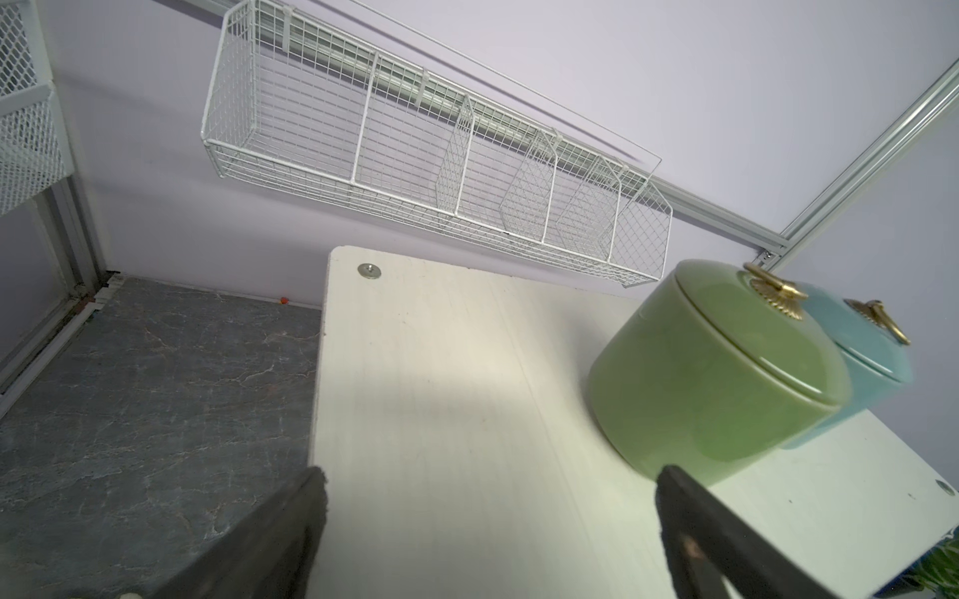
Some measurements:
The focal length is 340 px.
what's the side-to-side gap from the fingers to the olive green tea canister seen at column 720, row 373
Answer in metres. Round it. Positive means right.

0.09

After going 0.02 meters forward, am I still short of the olive green tea canister seen at column 720, row 373?

Yes.

